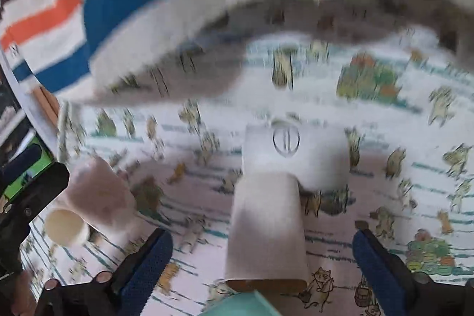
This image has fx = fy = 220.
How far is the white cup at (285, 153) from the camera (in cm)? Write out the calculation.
True size: about 11.2 cm
Edges: (242, 148), (349, 162)
Size in the image = sqrt((349 - 242)^2 + (162 - 148)^2) = 108 px
Distance from the camera = focal length * true size / size in the image = 220 * 11.2 / 108 = 22.8 cm
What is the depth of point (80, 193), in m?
0.199
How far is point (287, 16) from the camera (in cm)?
26.5
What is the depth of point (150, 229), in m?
0.258
